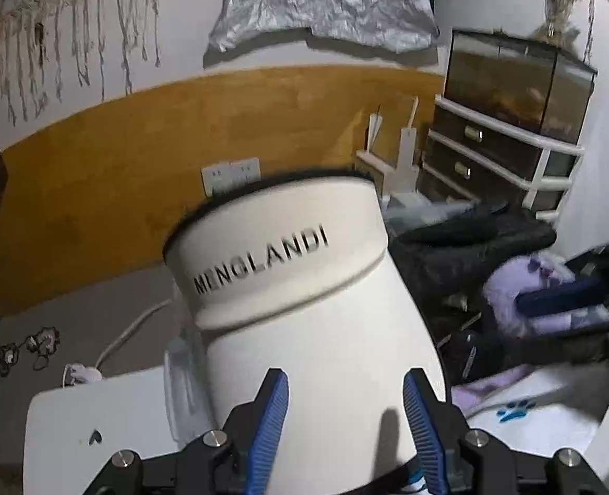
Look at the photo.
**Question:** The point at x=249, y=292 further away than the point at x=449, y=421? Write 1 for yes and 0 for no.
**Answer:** 1

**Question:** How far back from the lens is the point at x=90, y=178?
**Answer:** 0.764 meters

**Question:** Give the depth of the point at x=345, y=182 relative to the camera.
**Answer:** 0.171 meters

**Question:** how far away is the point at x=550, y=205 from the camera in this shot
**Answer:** 0.592 meters

